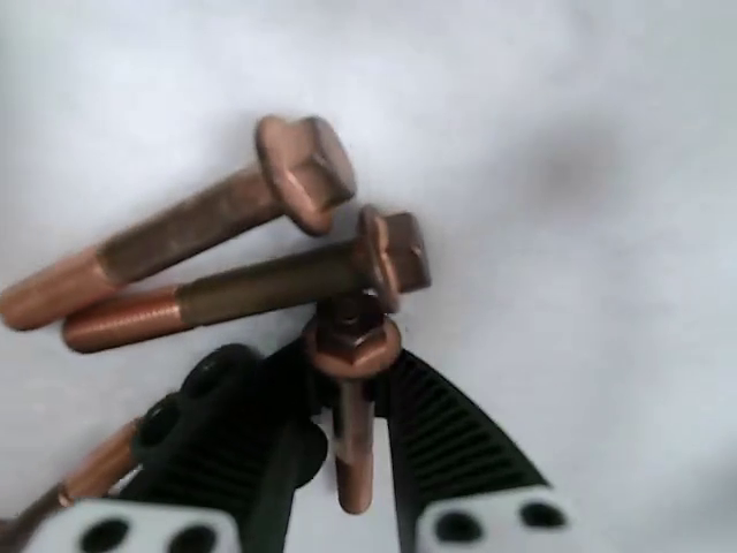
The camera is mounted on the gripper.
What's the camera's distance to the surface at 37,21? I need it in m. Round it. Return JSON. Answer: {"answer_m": 0.08}
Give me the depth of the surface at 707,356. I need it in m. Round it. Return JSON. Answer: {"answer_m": 0.14}
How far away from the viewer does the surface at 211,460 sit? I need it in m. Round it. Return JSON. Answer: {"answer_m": 0.09}
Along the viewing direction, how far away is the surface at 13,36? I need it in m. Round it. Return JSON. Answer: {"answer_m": 0.09}
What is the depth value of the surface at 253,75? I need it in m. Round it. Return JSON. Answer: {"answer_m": 0.09}
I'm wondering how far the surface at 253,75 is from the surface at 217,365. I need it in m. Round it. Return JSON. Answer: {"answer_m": 0.06}
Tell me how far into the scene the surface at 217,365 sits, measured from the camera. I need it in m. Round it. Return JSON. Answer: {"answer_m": 0.12}
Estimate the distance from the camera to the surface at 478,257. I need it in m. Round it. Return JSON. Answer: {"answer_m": 0.12}
